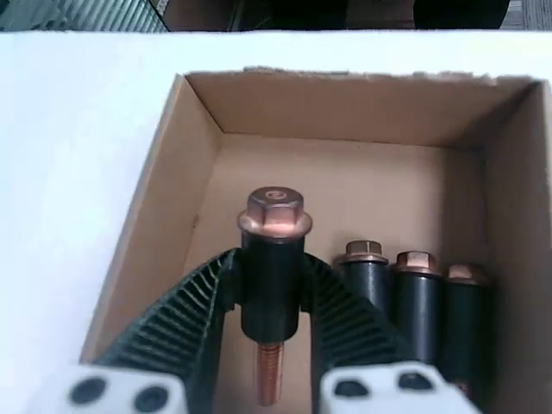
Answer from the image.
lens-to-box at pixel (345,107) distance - 19 centimetres
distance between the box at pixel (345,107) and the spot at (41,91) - 22 centimetres
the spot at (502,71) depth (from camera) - 21 centimetres
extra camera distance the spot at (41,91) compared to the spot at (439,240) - 9 centimetres
